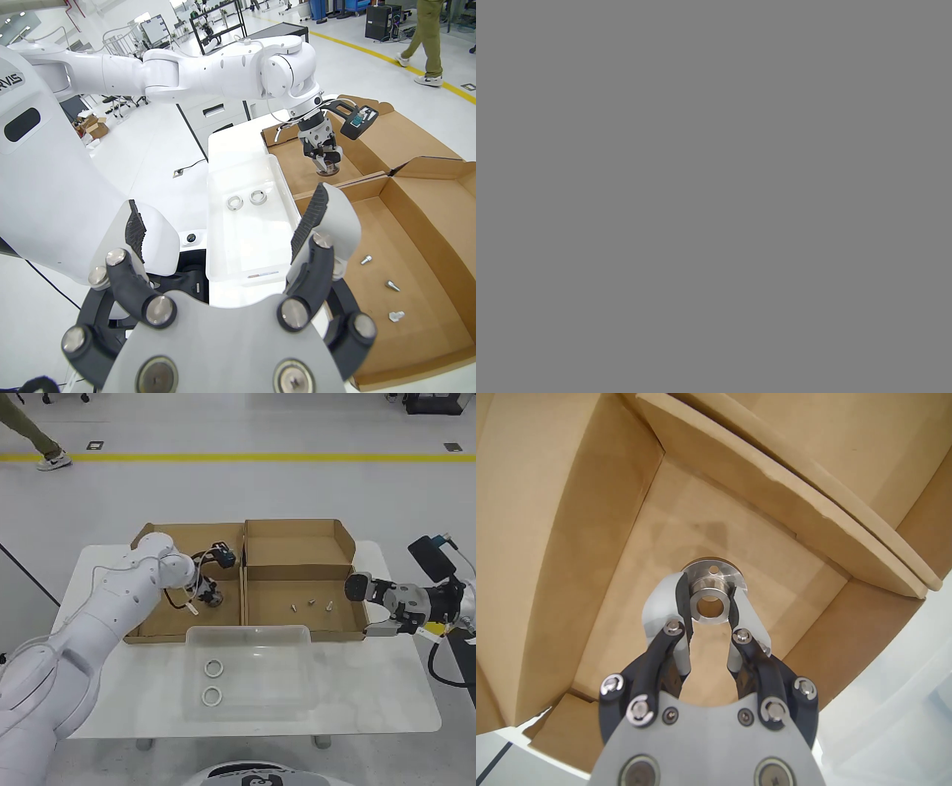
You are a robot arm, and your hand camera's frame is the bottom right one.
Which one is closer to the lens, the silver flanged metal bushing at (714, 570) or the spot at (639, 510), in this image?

the silver flanged metal bushing at (714, 570)

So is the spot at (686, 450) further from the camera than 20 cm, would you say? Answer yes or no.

no

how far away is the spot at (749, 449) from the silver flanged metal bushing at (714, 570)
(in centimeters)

7.1 cm

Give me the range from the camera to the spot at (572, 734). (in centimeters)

18.9 cm

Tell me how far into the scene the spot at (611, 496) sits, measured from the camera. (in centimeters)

12.2 cm

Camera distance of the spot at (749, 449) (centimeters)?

8.5 cm

